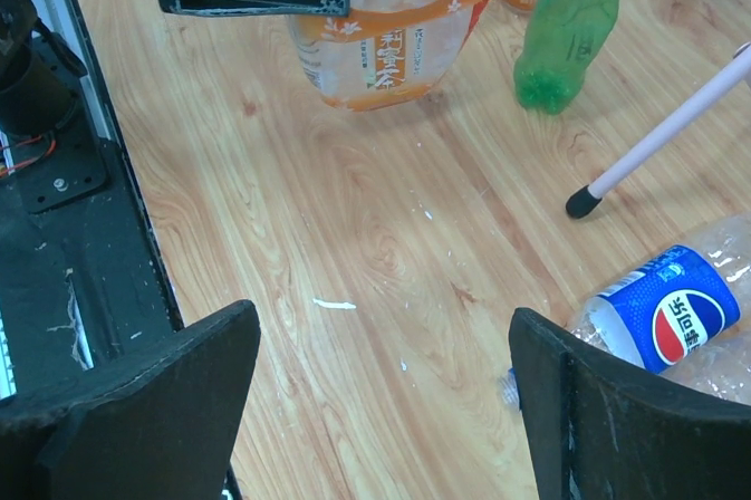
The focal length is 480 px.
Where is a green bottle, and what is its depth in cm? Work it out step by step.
Position in the image: (571, 23)
Edges: (526, 32), (592, 57)
Apparent size = √((592 - 526)² + (57 - 32)²) = 71 px
Physical size ≈ 5.5 cm
Depth = focal length · physical size / apparent size = 480 · 5.5 / 71 = 37.2 cm
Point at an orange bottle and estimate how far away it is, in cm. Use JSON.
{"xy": [377, 55], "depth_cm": 28.9}
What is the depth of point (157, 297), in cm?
37.4
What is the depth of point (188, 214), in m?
0.402
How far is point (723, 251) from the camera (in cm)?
33.4
